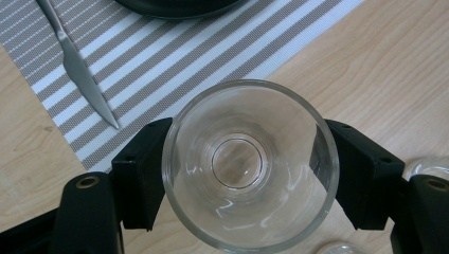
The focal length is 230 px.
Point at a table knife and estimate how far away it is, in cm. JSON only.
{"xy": [79, 66], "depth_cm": 24.0}
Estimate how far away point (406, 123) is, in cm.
21.6
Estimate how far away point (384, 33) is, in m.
0.230
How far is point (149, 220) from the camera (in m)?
0.077
